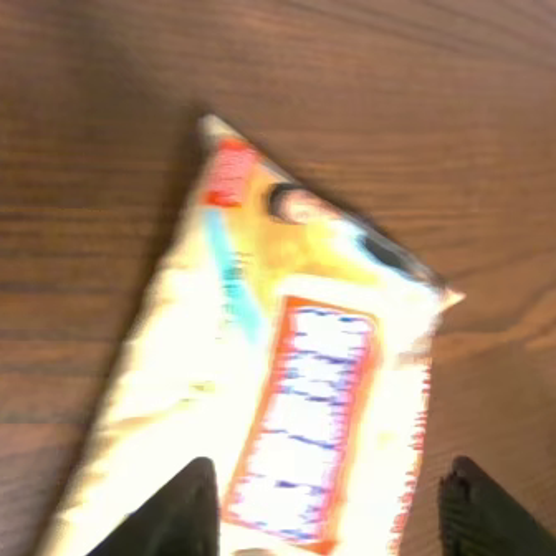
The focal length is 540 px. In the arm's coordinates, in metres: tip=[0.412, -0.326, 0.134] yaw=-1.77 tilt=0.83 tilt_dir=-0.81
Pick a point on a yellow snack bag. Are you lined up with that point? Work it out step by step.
Yellow snack bag: pixel (272, 378)
Where the gripper would land if lowered vertically: (153, 445)
Offset right in the picture ~ 0.035 m
Offset up in the picture ~ 0.024 m
Picture right, in the arm's axes = (cos(yaw), sin(yaw)) = (cos(-1.77), sin(-1.77)) = (-0.198, -0.980)
Picture up, in the arm's axes = (-sin(yaw), cos(yaw)) = (0.980, -0.198)
Move = offset right * picture right + offset up * picture up = 0.035 * (-0.198, -0.980) + 0.024 * (0.980, -0.198) = (0.017, -0.039) m
Goal = tip + move = (0.412, -0.326) + (0.017, -0.039) = (0.429, -0.365) m
Distance to move = sqrt(0.017**2 + (-0.039)**2) = 0.043 m
Lined up (within 0.02 m)? 0.043 >= 0.02, so no
